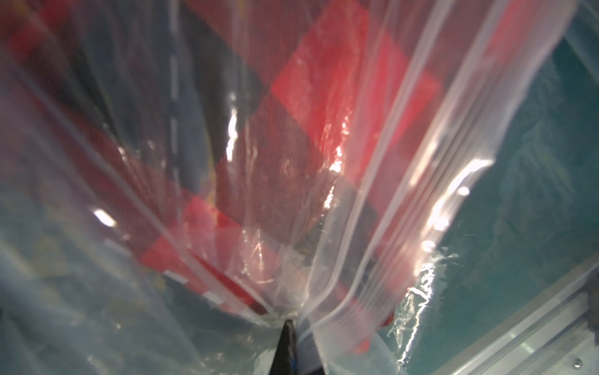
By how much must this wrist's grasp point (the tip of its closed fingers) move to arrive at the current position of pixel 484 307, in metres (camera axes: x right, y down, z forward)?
(0.136, 0.029, 0.057)

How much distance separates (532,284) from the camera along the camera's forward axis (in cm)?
16.1

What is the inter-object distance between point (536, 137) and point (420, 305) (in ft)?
0.40

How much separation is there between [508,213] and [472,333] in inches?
3.43

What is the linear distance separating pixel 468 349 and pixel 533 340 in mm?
73

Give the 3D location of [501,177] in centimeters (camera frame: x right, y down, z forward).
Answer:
(12.6, -0.7, 12.9)

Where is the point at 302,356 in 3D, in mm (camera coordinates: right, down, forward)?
(2, 52, 70)

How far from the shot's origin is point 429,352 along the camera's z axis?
14.7 centimetres

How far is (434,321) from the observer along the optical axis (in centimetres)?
14.3

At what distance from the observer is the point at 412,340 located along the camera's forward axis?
0.467 feet

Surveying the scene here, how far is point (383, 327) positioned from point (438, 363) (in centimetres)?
5.9

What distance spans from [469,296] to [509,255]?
0.04 m

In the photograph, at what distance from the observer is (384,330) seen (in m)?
0.14

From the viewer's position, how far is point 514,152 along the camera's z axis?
0.414 ft

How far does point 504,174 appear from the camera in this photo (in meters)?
0.13

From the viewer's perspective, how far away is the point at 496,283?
15.0 centimetres

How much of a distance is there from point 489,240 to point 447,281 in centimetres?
3.9

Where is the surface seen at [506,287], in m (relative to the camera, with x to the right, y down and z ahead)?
(0.154, 0.067, 0.154)

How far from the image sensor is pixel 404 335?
5.52 inches
